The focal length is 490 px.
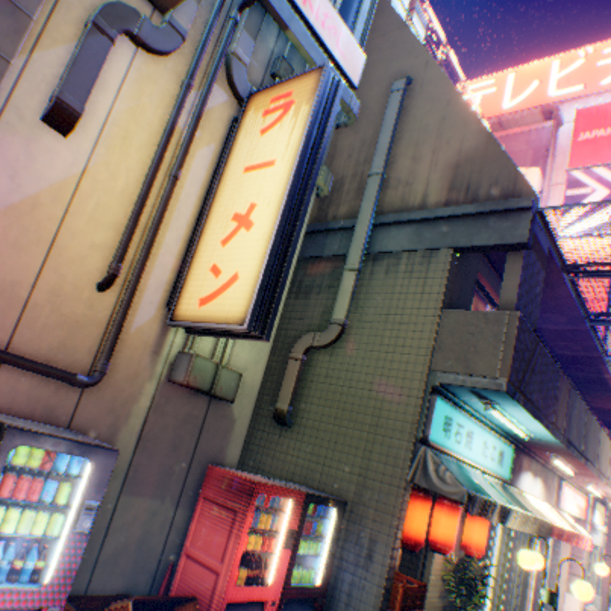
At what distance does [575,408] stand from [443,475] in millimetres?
5174

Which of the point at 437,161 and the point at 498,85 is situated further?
the point at 498,85

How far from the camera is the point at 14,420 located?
4152 millimetres

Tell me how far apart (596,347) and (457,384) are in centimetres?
770

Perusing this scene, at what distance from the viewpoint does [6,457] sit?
3.70 meters

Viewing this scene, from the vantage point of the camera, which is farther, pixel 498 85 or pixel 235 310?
pixel 498 85

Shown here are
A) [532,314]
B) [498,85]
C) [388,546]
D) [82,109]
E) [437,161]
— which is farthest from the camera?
[498,85]

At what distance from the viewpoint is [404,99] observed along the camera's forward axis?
10.7m

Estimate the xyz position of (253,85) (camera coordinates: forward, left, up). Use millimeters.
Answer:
(7183, 785, 3232)

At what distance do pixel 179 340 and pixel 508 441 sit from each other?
8066mm

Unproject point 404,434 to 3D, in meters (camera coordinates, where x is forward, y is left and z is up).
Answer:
(7.66, -1.50, -2.01)

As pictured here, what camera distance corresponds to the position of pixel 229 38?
6517 mm

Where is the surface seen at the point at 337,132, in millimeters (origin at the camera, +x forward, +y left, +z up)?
(11520, -696, 4019)

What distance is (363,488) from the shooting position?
7.67m

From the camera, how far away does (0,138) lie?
4.48 metres

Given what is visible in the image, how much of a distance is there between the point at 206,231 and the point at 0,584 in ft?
13.6

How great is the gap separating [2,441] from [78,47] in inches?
159

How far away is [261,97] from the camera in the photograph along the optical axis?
646cm

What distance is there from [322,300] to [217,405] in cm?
370

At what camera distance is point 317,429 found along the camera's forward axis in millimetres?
8578

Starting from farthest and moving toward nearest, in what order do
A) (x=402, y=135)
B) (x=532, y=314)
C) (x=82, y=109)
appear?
(x=402, y=135) → (x=532, y=314) → (x=82, y=109)

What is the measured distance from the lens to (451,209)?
8.70 metres

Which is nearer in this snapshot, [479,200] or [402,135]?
[479,200]
